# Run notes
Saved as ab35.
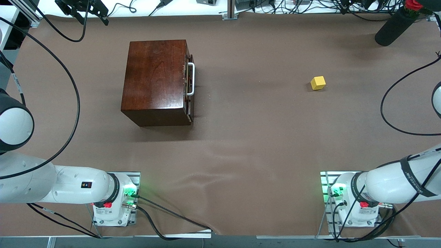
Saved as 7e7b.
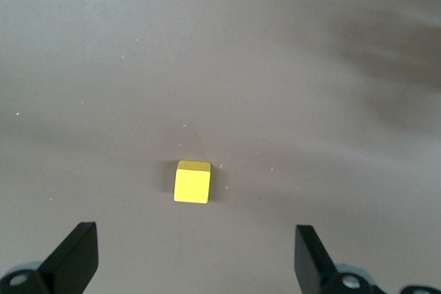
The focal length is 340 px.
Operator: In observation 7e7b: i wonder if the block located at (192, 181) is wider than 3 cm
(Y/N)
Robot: Y
